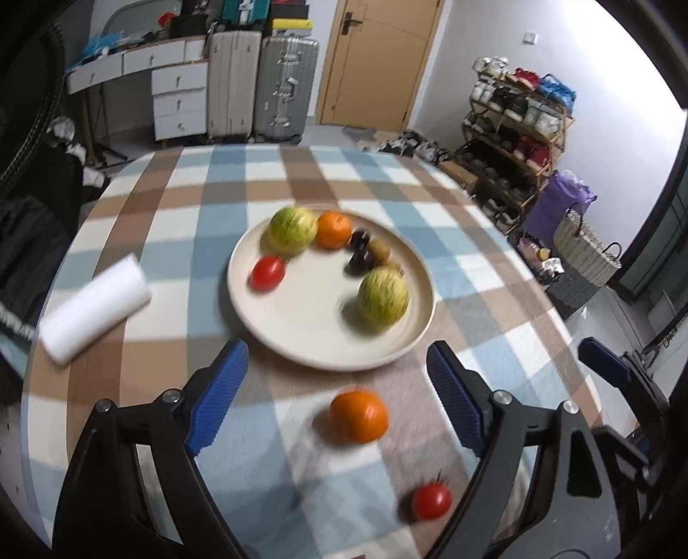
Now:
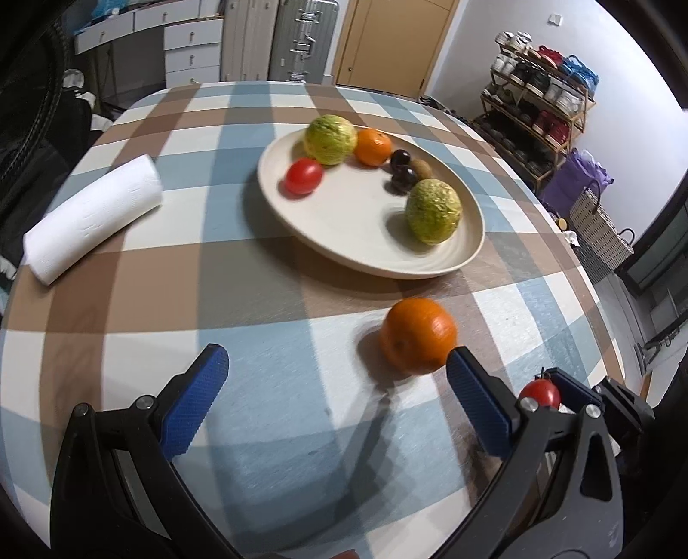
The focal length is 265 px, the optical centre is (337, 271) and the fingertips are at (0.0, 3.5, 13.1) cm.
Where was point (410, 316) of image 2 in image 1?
[347, 408]
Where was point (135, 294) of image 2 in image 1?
[139, 379]
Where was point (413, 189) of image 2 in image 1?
[365, 280]
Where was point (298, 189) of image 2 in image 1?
[262, 286]
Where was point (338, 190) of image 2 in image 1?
[300, 281]
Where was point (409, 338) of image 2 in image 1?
[347, 425]
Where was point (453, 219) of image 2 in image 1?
[397, 310]
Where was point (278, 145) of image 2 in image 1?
[247, 238]
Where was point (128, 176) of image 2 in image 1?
[122, 278]
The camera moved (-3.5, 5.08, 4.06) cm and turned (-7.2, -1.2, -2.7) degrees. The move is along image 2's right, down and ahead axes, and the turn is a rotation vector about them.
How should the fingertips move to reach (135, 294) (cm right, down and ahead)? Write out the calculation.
Match in image 1: (139, 379)
Lens distortion: too large to triangulate
Depth ~ 15.0 cm
Right of the camera ~ -14.5 cm
Down from the camera ~ 1.7 cm
From the fingertips = (right, down, depth) - fingertips = (-14.5, 1.7, 15.0) - (0.0, 3.5, 13.1) = (-14.5, -1.8, 1.9) cm
Between the fingers? no
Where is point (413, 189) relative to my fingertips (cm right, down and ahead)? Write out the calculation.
Match in image 1: (365, 280)
Lens distortion: too large to triangulate
Depth ~ 21.7 cm
Right of the camera ~ 6.7 cm
Down from the camera ~ -7.1 cm
From the fingertips = (right, down, depth) - fingertips = (6.7, -7.1, 21.7) - (0.0, 3.5, 13.1) = (6.7, -10.6, 8.6) cm
Between the fingers? no
